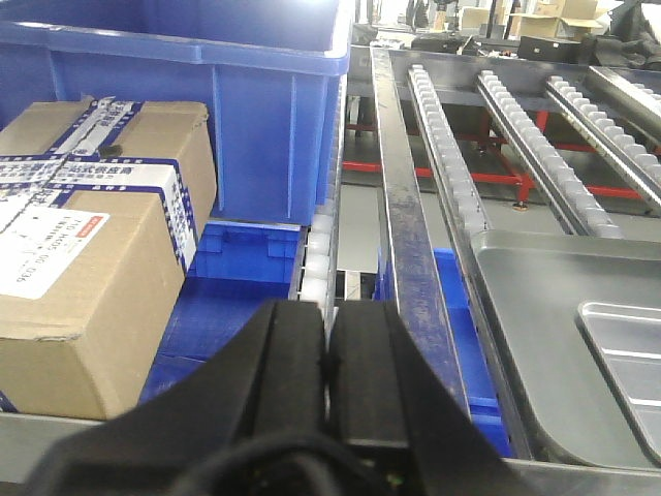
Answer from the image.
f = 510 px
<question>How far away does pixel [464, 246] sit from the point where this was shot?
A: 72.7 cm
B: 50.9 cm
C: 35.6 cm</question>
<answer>B</answer>
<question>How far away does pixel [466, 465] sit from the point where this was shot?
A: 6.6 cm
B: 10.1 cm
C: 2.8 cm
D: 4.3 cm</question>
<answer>A</answer>
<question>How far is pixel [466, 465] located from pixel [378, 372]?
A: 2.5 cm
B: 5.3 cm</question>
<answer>A</answer>
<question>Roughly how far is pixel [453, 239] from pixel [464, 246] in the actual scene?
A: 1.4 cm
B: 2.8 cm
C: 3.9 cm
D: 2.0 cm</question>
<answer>C</answer>
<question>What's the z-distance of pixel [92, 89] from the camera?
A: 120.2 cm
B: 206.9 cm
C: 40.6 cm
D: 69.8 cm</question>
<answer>C</answer>
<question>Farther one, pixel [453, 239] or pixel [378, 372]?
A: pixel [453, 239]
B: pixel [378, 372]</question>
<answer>A</answer>
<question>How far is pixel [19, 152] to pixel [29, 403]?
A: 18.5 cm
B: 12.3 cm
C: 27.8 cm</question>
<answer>A</answer>
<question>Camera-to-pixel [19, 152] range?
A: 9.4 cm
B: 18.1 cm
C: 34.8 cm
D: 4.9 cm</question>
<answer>C</answer>
